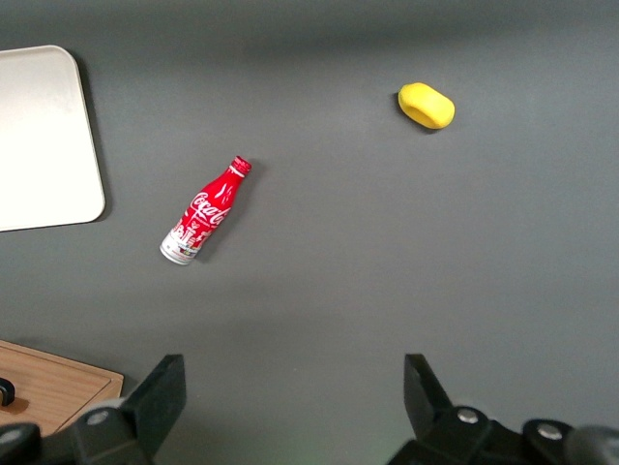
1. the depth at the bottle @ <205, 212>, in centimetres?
It's roughly 54.6 cm from the lens.
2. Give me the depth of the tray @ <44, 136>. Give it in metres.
Close to 0.581 m.
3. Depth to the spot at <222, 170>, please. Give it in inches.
I'd estimate 23.1 in.
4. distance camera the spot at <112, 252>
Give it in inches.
I'd say 24.0 in.
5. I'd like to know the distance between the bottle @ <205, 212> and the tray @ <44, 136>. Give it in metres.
Somewhere around 0.295 m.
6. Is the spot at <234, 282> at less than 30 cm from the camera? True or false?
false
